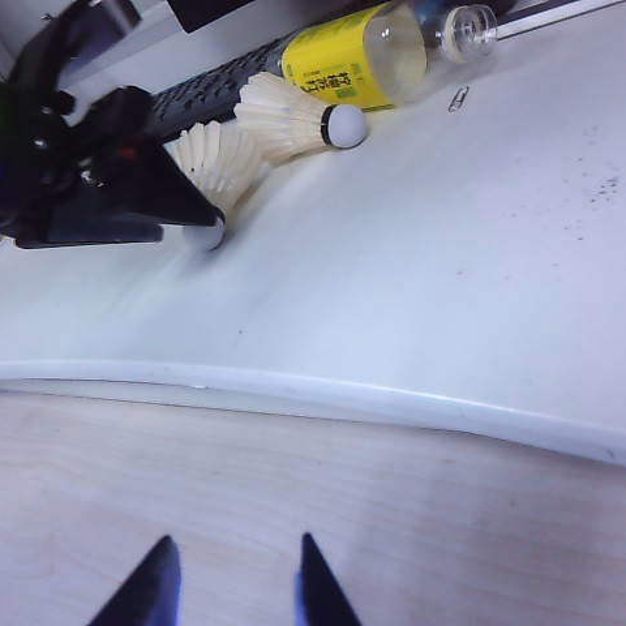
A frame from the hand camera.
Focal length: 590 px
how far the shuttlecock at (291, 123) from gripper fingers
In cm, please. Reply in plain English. That's about 34.1 centimeters.
